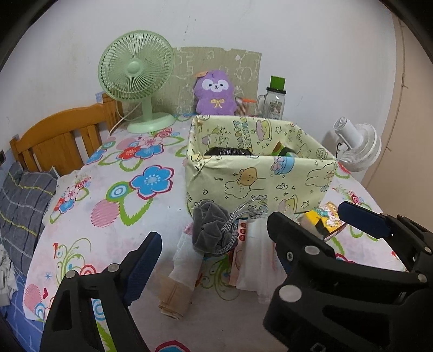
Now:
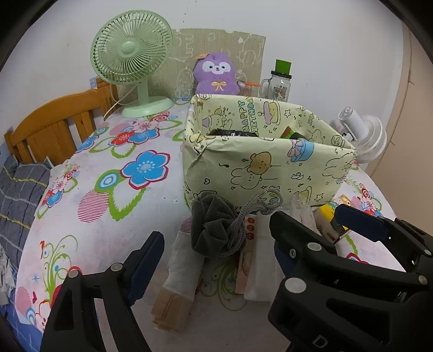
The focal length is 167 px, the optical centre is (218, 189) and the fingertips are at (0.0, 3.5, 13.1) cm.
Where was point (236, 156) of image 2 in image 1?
[228, 171]
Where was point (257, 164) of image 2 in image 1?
[246, 177]
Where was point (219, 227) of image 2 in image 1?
[214, 227]
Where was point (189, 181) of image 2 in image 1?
[191, 192]
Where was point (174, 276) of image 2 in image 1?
[178, 268]
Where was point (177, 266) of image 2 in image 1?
[180, 261]
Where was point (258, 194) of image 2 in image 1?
[248, 202]
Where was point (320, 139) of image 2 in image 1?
[306, 152]
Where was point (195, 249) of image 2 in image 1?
[195, 245]
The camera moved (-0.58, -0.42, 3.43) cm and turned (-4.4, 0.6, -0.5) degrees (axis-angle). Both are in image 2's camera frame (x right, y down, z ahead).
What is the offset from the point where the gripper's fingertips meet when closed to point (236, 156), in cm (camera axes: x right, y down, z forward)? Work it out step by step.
Match in image 1: (228, 171)
Lens distortion: small
With the camera's turn undone = (228, 171) rotated by (4.4, -0.6, 0.5) degrees = (227, 158)
Disparity in x = 227 - 236 = -9 px, too small to triangulate
Depth ≈ 12.8 cm
Right of the camera = (x - centre x) · depth / focal length = (236 - 218) · 12.8 / 167 = 1.4 cm
Down from the camera = (y - centre y) · depth / focal length = (156 - 189) · 12.8 / 167 = -2.5 cm
From the fingertips = (right, down, depth) - fingertips = (1.4, -2.5, 12.8) - (0.0, 3.5, 13.1) = (1.4, -6.0, -0.3) cm
Would closing now pinch that exact spot? no
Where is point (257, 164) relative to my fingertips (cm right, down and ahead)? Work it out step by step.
Match in image 1: (246, 177)
Lens distortion: too large to triangulate
Depth ≈ 13.7 cm
Right of the camera = (x - centre x) · depth / focal length = (257 - 218) · 13.7 / 167 = 3.2 cm
Down from the camera = (y - centre y) · depth / focal length = (164 - 189) · 13.7 / 167 = -2.1 cm
From the fingertips = (right, down, depth) - fingertips = (3.2, -2.1, 13.7) - (0.0, 3.5, 13.1) = (3.2, -5.6, 0.6) cm
Would closing now pinch that exact spot? no
